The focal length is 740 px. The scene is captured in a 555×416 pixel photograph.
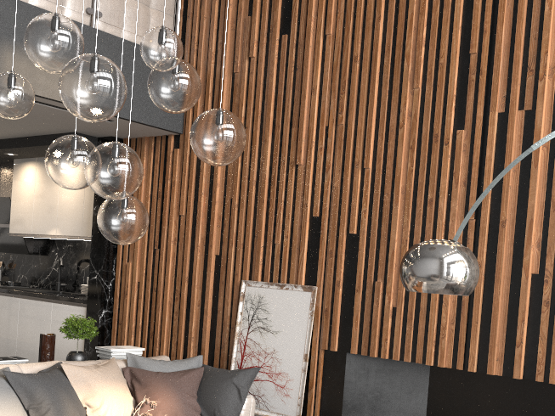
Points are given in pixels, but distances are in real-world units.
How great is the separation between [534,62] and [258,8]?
2.34m

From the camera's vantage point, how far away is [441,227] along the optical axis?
15.7 ft

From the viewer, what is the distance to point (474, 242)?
4.65m

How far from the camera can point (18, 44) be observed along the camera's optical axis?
529 centimetres

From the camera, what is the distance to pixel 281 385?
17.6 feet

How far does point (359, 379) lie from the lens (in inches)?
203

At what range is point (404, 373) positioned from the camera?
5193 mm

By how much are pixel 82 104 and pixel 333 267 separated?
117 inches

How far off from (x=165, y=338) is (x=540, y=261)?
3283 millimetres

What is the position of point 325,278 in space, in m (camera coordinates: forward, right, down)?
(5.33, 0.35, 0.51)

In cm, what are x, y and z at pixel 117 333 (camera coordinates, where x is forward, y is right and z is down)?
(674, -146, 115)

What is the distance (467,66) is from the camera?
15.9ft

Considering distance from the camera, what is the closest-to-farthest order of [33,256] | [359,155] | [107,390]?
[107,390] → [359,155] → [33,256]

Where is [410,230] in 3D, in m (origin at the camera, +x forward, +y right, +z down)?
(4.95, 0.88, 0.15)

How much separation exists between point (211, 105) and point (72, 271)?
2.88 m

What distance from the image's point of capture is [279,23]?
589cm

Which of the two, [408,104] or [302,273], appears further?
[302,273]

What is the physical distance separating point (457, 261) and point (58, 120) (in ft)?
14.2

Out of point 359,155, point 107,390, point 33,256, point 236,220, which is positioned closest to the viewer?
point 107,390

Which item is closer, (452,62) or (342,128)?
(452,62)

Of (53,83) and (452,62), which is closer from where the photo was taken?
(452,62)

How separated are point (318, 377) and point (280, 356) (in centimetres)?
33

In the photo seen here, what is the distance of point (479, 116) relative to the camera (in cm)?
471
